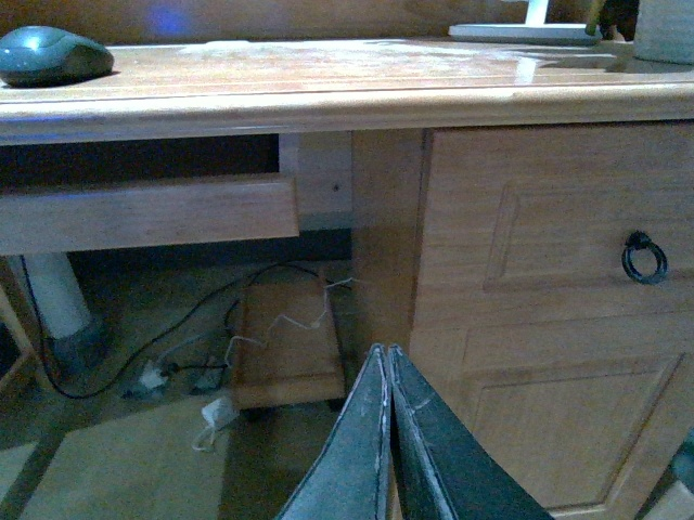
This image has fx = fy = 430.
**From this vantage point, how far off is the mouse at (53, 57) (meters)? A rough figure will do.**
0.32 m

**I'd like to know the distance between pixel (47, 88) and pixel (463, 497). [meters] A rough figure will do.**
0.39 m

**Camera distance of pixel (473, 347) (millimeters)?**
443 mm

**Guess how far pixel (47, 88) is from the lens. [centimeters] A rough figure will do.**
32 cm

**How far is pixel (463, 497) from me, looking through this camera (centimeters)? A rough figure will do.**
6 cm

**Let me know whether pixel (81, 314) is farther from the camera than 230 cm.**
No

